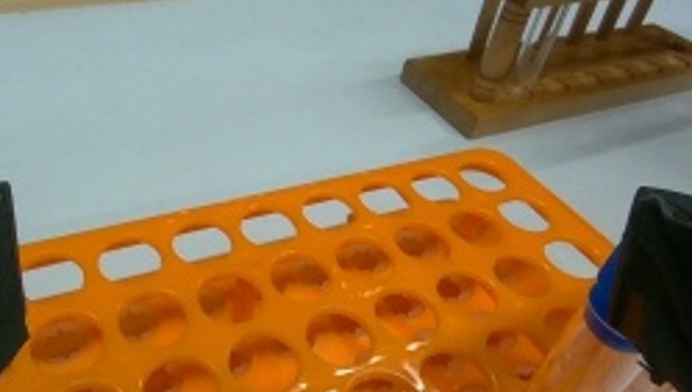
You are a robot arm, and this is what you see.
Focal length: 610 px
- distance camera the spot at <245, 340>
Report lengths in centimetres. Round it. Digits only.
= 16
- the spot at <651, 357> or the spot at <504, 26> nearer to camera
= spot at <651, 357>
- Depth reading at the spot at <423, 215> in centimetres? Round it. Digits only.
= 21
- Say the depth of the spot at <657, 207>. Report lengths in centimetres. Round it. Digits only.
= 8
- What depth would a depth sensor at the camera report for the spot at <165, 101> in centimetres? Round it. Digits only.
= 32
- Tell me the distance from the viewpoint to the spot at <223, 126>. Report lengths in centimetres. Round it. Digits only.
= 31
